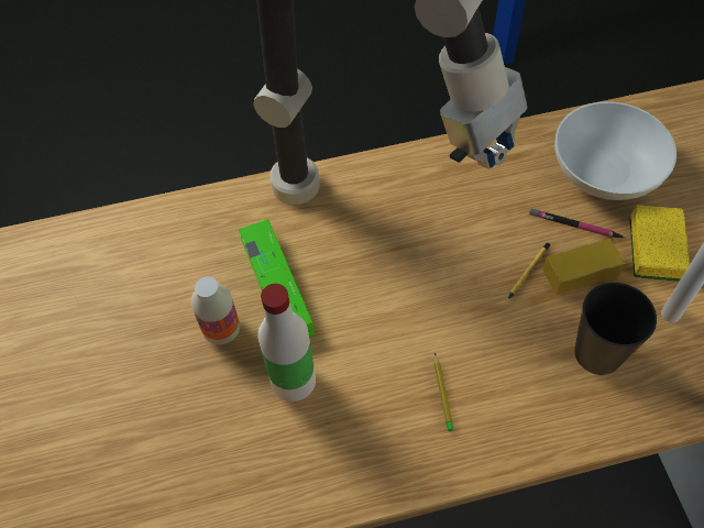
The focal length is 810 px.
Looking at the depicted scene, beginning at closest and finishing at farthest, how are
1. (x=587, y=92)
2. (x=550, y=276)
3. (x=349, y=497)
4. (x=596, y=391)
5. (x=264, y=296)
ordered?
1. (x=264, y=296)
2. (x=349, y=497)
3. (x=596, y=391)
4. (x=550, y=276)
5. (x=587, y=92)

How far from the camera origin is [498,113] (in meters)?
0.901

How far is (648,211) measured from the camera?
1.165m

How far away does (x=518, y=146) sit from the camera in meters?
1.277

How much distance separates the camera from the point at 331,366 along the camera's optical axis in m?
1.085

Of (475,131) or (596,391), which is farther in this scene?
(596,391)

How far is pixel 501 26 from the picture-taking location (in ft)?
8.427

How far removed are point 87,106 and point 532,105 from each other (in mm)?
1422

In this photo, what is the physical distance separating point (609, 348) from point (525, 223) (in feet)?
0.916

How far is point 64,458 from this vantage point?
1.028 m

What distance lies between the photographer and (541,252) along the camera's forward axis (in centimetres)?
116.3

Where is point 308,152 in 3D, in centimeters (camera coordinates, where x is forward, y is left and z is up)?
(246.3, 13.3, 34.1)

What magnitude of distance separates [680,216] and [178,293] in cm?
72.9

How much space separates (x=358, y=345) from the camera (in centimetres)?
110.0

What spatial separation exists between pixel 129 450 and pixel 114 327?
0.184 meters

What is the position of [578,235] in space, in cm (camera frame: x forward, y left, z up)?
(118.5, -33.3, 4.1)

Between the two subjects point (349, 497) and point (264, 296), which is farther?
point (349, 497)

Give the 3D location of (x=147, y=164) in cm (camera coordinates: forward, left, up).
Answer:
(245.5, 62.2, 30.3)

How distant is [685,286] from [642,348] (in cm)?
10.7

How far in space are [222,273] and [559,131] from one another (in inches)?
21.57

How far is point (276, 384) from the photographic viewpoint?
1024mm

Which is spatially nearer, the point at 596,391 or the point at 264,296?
the point at 264,296

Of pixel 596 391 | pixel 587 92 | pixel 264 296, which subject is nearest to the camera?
pixel 264 296
